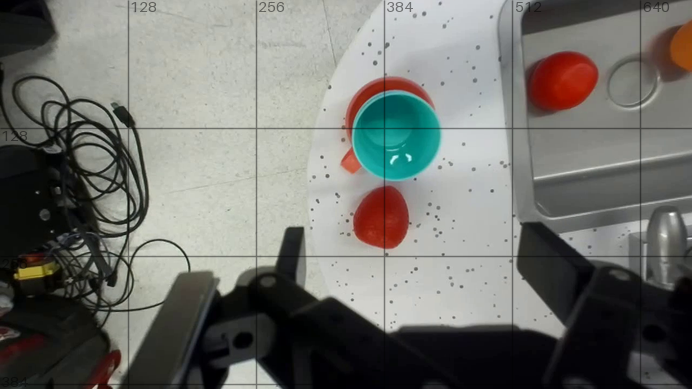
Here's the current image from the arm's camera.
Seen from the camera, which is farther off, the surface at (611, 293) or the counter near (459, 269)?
counter near (459, 269)
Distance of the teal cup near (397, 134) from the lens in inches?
11.1
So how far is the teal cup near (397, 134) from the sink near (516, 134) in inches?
3.5
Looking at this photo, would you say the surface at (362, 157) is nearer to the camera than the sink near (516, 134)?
yes
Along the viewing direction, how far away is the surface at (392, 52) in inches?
11.0
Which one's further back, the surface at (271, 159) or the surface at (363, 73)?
surface at (271, 159)
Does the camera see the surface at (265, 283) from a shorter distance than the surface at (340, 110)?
yes
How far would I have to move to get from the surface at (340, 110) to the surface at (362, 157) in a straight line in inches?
3.2
